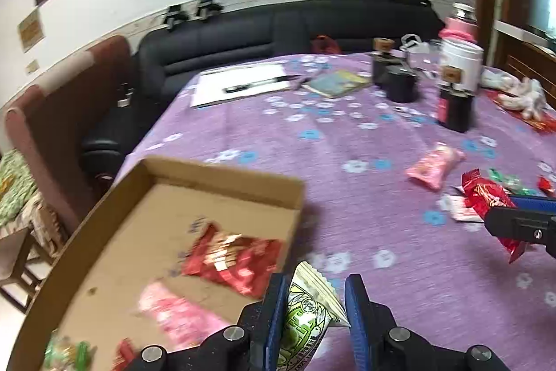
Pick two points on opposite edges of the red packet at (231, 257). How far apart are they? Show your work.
Real size ≈ 4.3 cm
Edges: (222, 285), (239, 233)
Size in the image = √((239 - 222)² + (285 - 233)²) = 55 px
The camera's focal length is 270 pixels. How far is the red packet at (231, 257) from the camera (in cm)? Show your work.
Depth = focal length × real size / size in the image = 270 × 4.3 / 55 = 21.1 cm
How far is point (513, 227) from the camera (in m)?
0.13
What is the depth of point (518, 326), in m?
0.17
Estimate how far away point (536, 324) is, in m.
0.16
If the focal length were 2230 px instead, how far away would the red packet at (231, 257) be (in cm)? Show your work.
Depth = focal length × real size / size in the image = 2230 × 4.3 / 55 = 174.3 cm
